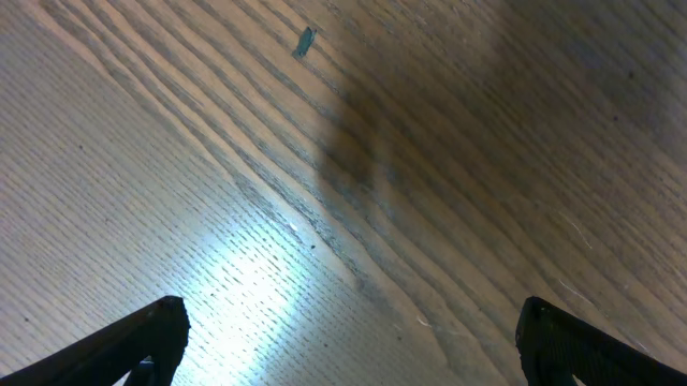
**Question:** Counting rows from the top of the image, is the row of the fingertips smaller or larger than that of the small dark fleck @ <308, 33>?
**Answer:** Larger.

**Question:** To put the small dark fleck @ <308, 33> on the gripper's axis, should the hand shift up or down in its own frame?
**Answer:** Up.

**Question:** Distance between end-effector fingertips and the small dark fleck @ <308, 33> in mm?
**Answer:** 129 millimetres.

